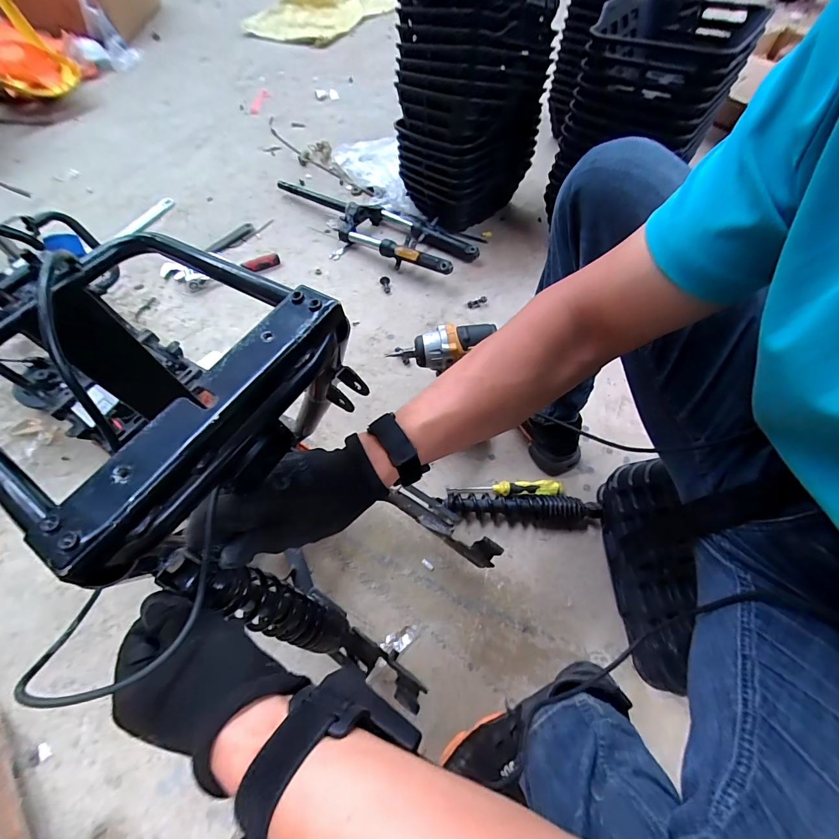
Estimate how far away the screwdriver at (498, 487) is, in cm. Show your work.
Opposite edges: (447, 490), (563, 487)
Physical span across the view ≈ 20.8 cm
Apparent span = sqrt((563 - 447)^2 + (490 - 487)^2) = 116 px
Focal length ≈ 380 px
Depth = focal length * physical span / apparent span = 380 * 20.8 / 116 = 68.1 cm
